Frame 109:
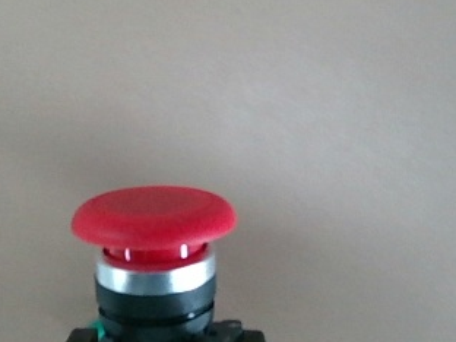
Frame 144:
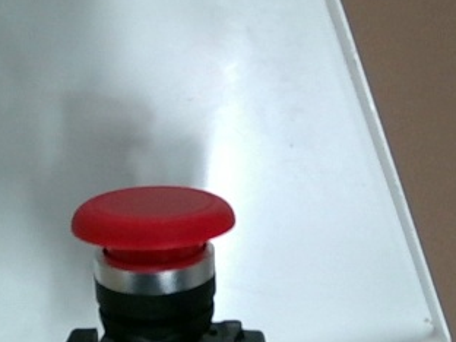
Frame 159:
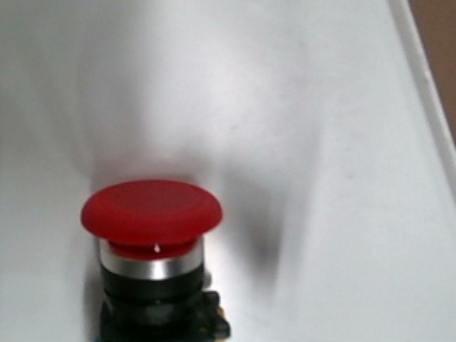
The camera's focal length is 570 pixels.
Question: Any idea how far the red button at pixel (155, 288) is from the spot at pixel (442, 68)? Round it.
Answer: Approximately 24 centimetres

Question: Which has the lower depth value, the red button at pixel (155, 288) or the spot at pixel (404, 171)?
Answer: The red button at pixel (155, 288)

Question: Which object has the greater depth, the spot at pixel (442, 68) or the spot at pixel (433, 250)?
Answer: The spot at pixel (442, 68)

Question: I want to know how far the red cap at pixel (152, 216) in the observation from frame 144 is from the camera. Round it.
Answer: Approximately 13 centimetres

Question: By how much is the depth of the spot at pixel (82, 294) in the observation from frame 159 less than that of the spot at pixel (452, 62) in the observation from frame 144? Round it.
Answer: 18 centimetres

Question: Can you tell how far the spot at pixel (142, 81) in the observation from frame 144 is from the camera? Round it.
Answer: Approximately 21 centimetres

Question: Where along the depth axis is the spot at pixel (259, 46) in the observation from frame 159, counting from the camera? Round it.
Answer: Approximately 19 centimetres

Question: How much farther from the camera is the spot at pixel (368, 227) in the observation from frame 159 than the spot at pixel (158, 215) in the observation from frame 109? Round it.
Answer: 8 centimetres

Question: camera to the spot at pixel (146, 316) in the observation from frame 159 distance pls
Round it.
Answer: Approximately 17 centimetres

